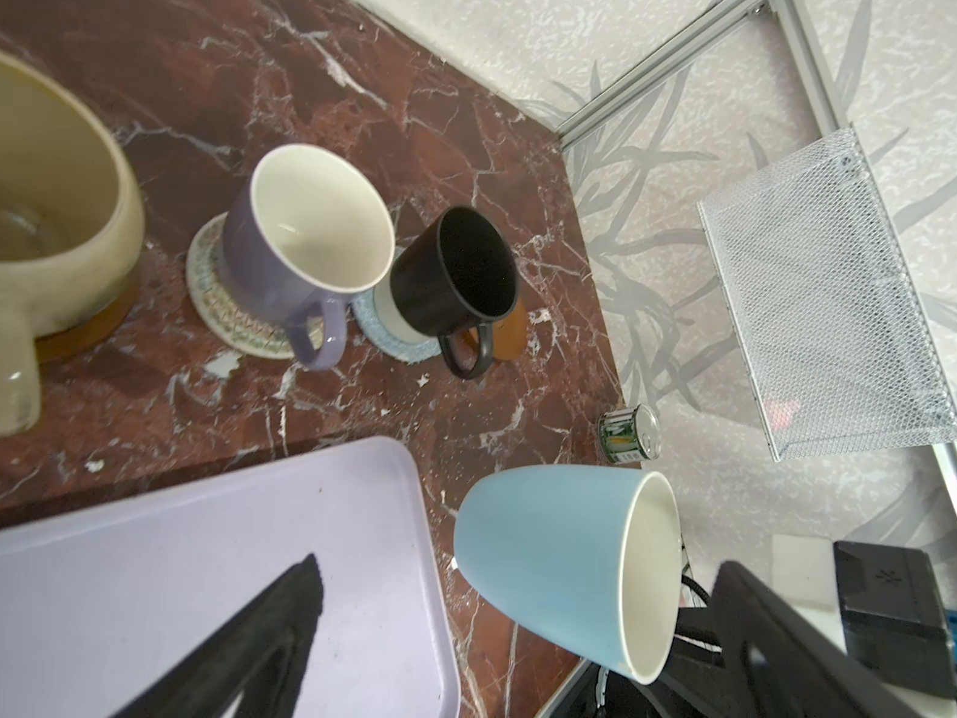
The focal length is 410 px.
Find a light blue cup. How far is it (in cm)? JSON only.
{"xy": [568, 534], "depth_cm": 18.4}
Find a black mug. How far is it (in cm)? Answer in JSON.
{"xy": [479, 271], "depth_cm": 37.1}
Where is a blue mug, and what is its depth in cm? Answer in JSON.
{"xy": [289, 281], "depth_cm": 22.9}
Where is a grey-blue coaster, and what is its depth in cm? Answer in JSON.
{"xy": [410, 352], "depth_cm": 37.6}
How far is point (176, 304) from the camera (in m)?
0.256
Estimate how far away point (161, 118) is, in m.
0.275
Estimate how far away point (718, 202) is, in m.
0.558
